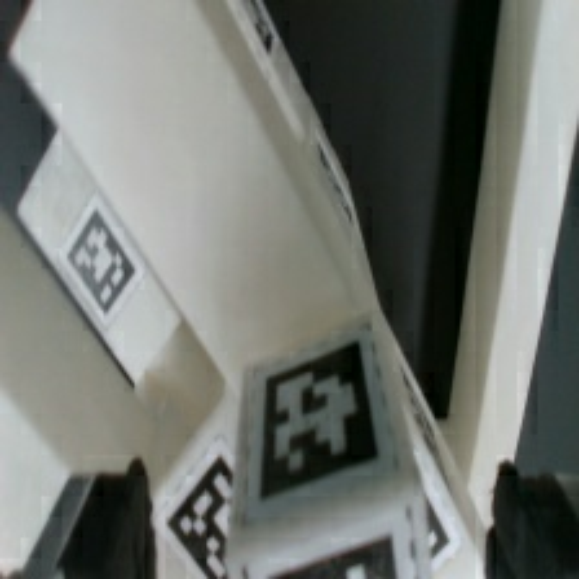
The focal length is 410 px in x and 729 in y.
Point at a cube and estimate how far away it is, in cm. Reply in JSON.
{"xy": [326, 484], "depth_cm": 6.4}
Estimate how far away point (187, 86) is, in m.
0.081
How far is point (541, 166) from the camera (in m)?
0.156
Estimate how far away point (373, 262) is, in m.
0.198
